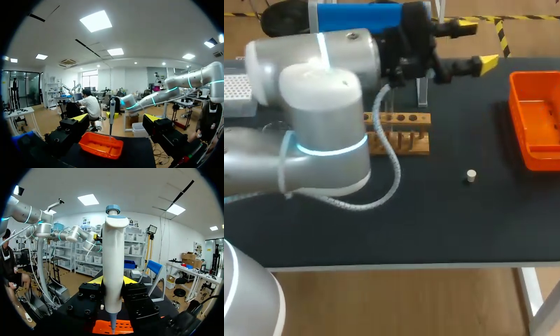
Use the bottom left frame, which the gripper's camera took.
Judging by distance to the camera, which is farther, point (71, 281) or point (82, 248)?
point (82, 248)

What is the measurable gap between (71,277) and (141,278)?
226.1 cm

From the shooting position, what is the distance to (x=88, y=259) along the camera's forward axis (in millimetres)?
2392

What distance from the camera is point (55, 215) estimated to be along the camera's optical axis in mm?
2880

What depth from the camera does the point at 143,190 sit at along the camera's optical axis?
4.293 ft

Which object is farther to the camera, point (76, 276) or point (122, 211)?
point (122, 211)

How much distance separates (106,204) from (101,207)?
0.975 feet

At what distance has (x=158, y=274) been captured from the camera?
37.0 centimetres

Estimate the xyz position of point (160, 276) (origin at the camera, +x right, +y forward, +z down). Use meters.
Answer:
(0.284, 0.361, 0.158)

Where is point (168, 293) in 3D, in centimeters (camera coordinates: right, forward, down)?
(155.2, 134.5, 123.2)

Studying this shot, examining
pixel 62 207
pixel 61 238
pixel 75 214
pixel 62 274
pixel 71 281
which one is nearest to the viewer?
pixel 61 238

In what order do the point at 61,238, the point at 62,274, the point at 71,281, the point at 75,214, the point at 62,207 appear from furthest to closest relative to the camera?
the point at 75,214
the point at 62,207
the point at 62,274
the point at 71,281
the point at 61,238

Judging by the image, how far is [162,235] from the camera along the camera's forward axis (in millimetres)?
2480

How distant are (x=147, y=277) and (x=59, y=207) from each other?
3.804 m

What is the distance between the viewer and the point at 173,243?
2399mm

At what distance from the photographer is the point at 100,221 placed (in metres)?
2.846

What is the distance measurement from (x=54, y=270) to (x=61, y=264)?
155.3cm

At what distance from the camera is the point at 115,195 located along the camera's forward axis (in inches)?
69.46

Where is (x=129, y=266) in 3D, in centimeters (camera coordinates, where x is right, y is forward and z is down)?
(46.4, 209.2, 48.7)

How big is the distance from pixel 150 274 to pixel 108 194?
87.52 inches

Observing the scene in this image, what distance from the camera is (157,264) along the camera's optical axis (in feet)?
1.487

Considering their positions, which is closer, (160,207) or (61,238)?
(61,238)

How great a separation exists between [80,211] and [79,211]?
0.075 metres
